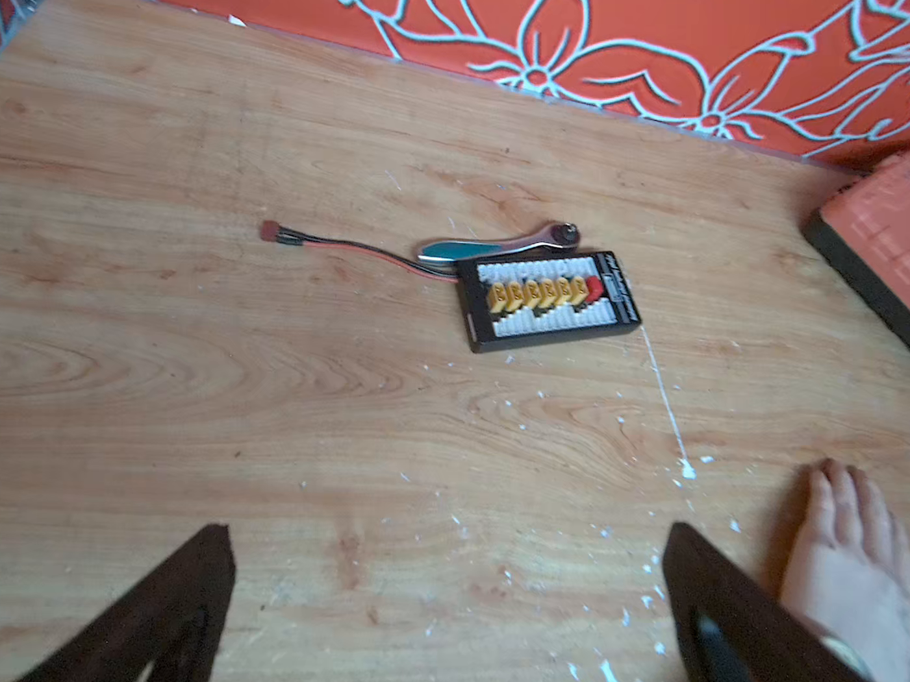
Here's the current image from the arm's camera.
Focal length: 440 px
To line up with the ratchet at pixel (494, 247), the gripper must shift right.
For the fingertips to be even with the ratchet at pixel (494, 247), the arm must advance 27.9 centimeters.
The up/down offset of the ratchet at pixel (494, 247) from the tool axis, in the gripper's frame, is 4.1 centimeters down.
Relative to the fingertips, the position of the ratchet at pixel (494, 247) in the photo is higher.
